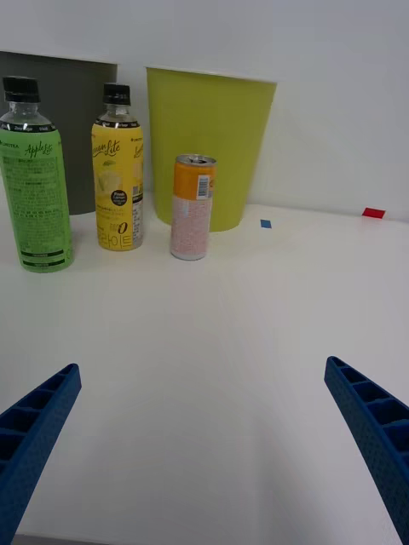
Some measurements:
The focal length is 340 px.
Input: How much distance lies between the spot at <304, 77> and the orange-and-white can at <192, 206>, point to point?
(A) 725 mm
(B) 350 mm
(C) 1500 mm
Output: B
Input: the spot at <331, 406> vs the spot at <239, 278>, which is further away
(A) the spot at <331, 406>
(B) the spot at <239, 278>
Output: B
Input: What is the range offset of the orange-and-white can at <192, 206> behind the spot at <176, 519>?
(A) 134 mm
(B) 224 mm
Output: B
